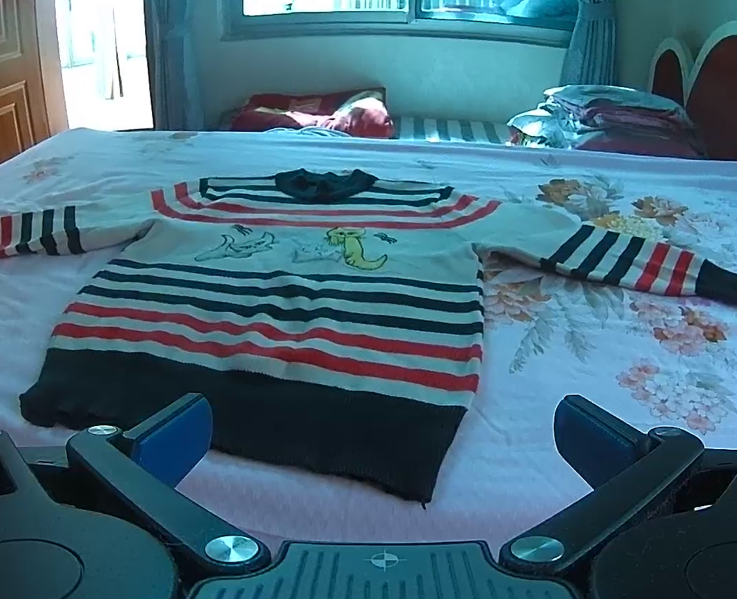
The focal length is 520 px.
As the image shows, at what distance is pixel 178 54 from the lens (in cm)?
210.7

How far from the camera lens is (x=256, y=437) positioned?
38.4cm

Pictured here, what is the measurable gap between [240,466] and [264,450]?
0.074 feet

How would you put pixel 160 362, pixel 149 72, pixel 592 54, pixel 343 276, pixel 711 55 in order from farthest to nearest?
pixel 149 72, pixel 592 54, pixel 711 55, pixel 343 276, pixel 160 362

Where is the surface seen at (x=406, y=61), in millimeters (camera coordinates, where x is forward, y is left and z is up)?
(2200, -170, 1085)

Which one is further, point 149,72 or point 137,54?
point 137,54

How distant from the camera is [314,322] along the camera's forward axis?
0.50 metres

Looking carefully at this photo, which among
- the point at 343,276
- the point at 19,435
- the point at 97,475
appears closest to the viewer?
the point at 97,475

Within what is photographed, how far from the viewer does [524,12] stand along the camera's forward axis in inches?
85.02

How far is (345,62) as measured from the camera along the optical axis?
2225 mm

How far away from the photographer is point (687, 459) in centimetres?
7.4

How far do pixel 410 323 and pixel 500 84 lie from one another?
6.760ft

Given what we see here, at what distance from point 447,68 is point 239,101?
998 millimetres

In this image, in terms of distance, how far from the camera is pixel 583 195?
31.37 inches

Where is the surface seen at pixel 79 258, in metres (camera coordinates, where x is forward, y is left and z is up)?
(0.612, 0.382, 0.050)

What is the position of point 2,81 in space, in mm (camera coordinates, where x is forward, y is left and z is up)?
(2043, 1926, 1100)

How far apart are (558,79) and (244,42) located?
1.49 meters

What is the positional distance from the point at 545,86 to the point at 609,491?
2.47 m

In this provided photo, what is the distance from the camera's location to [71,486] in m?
0.08

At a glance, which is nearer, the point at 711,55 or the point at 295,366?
the point at 295,366

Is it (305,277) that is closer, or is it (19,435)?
(19,435)

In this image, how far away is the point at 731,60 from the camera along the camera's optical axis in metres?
1.34

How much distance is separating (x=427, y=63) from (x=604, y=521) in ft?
7.92
